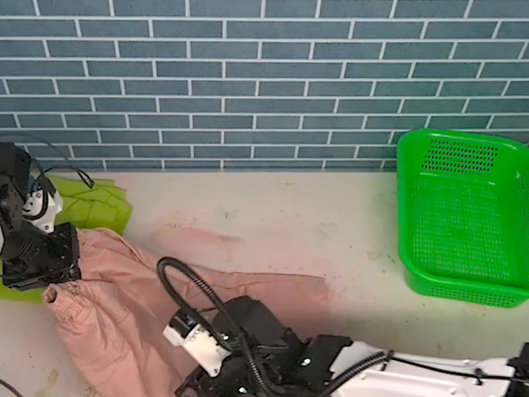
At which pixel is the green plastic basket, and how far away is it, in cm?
(478, 213), 118.2 cm
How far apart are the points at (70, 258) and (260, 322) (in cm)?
25.8
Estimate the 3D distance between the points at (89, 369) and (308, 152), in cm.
66.9
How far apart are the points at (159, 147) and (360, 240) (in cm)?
44.8
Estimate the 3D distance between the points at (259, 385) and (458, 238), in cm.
64.1
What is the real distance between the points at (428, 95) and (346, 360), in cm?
70.0
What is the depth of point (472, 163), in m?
1.218
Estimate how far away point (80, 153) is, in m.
1.267
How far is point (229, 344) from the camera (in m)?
0.697
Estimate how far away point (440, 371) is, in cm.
54.4
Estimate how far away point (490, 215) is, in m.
1.171
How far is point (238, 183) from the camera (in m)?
1.231
